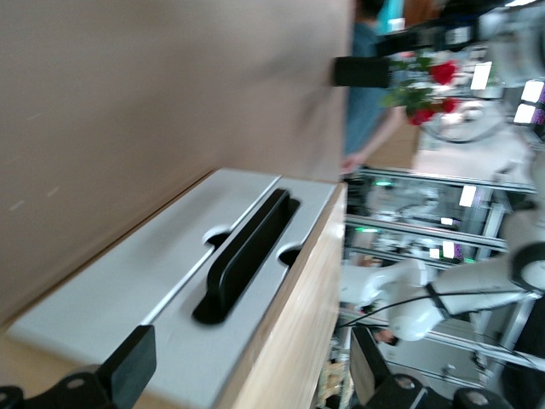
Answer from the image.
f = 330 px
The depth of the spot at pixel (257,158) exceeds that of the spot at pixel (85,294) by 39 cm.
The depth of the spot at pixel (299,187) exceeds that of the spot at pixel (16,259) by 19 cm.
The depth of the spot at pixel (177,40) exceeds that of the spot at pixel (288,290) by 12 cm.
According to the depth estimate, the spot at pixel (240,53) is 55 cm from the camera.
